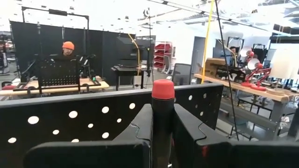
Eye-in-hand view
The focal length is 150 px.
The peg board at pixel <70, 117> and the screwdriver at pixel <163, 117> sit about 74 mm from each other.
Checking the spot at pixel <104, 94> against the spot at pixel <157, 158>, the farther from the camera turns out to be the spot at pixel <104, 94>.
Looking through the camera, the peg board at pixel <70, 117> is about 118 mm away.
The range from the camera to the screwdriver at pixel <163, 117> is 97 mm.
